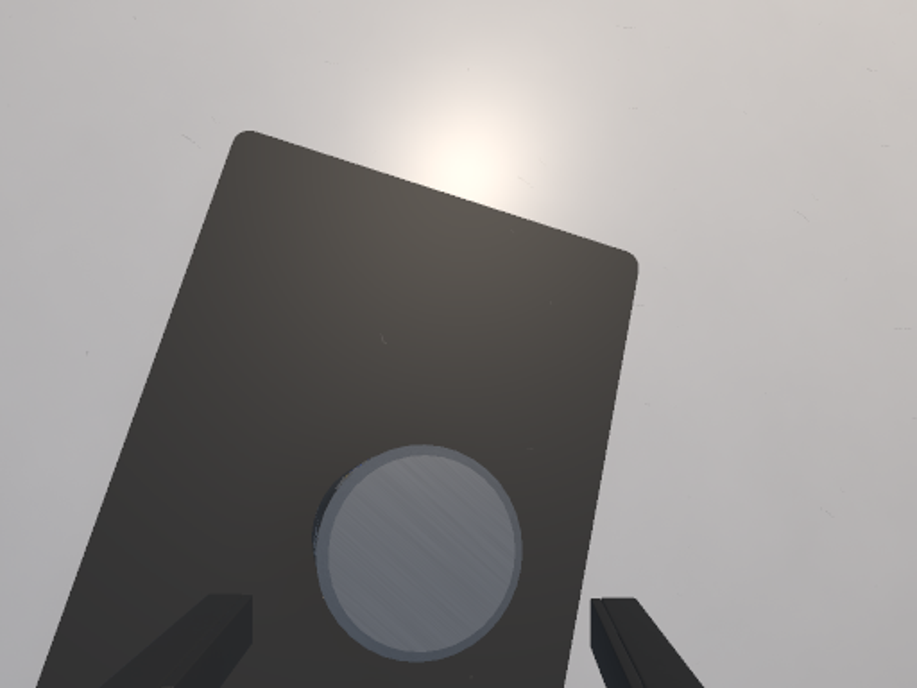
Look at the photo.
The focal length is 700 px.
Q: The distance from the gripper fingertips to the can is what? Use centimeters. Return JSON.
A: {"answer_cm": 10.9}
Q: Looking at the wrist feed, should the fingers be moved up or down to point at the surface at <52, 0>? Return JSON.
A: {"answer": "up"}
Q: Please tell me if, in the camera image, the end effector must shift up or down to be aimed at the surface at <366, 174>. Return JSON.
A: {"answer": "up"}
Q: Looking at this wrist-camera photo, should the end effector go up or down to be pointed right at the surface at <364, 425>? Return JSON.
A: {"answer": "up"}
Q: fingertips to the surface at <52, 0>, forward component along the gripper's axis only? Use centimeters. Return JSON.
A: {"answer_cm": 23.1}
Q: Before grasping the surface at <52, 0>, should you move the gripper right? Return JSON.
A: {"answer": false}
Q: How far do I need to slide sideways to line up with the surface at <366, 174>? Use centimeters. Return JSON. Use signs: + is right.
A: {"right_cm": -4.9}
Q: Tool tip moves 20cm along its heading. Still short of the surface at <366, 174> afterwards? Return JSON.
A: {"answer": true}
